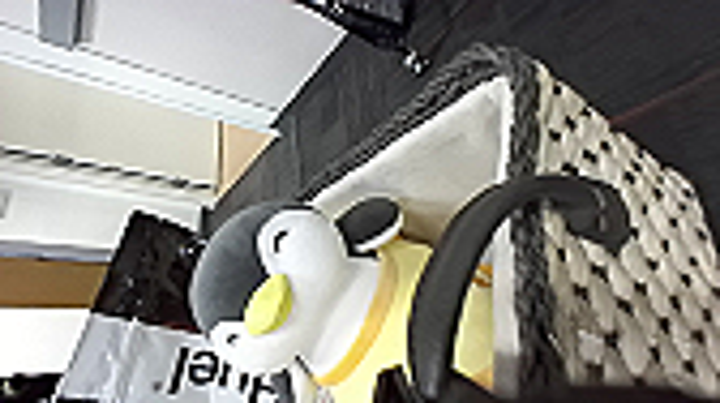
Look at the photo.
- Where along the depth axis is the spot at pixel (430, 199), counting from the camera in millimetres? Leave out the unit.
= 305
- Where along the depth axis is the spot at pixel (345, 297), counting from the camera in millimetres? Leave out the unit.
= 238
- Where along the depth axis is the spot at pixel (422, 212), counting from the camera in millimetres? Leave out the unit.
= 320
